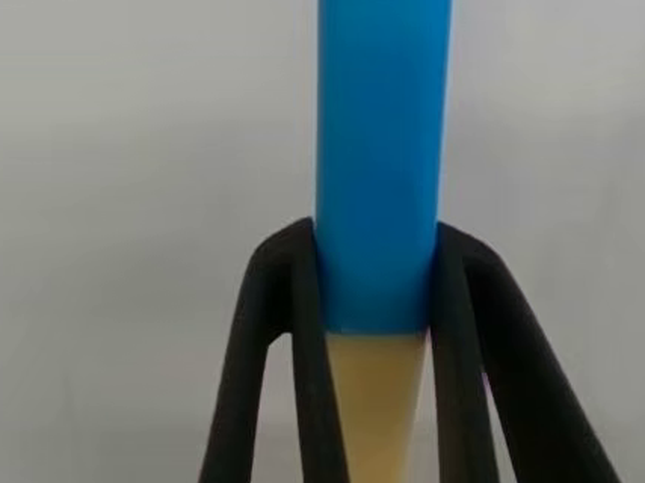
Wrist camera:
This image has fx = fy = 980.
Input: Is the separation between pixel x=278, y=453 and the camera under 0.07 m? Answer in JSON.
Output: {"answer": false}
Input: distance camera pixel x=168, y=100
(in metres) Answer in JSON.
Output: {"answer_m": 0.173}
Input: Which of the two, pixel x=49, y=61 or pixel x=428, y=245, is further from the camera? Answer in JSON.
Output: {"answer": "pixel x=49, y=61"}
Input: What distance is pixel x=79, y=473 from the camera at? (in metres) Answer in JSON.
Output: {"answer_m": 0.181}
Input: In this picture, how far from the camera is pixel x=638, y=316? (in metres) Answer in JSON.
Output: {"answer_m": 0.175}
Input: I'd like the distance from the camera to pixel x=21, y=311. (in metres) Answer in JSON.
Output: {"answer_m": 0.178}
